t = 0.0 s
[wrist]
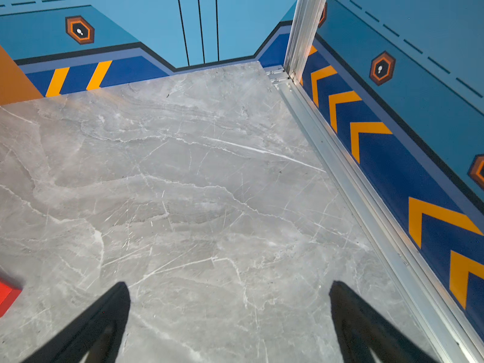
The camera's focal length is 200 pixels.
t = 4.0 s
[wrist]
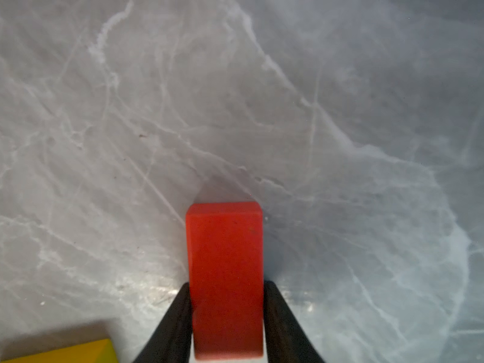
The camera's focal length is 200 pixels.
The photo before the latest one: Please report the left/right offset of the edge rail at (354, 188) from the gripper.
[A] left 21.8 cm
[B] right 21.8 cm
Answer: B
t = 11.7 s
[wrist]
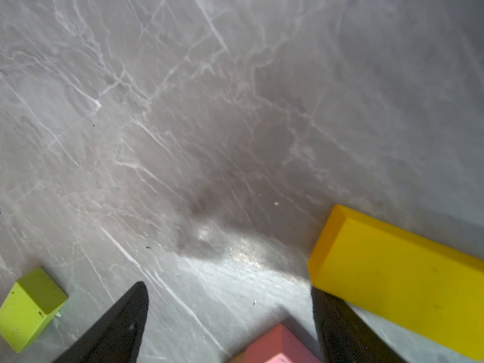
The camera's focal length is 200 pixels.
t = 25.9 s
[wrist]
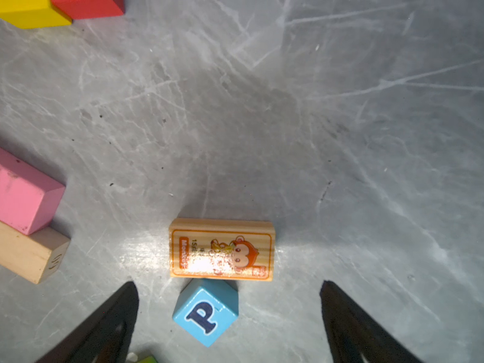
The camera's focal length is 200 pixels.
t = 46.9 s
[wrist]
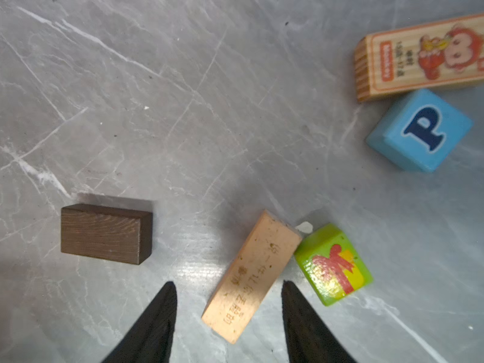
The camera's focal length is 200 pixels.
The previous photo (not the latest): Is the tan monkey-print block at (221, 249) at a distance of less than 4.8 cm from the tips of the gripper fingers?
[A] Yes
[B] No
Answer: A
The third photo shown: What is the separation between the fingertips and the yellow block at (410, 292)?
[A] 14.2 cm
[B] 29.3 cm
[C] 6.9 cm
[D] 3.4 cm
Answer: C
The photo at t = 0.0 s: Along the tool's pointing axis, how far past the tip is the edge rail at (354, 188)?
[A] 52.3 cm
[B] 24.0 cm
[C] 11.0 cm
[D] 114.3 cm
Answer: B
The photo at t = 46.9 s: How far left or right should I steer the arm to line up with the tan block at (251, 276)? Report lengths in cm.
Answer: Right 1.4 cm
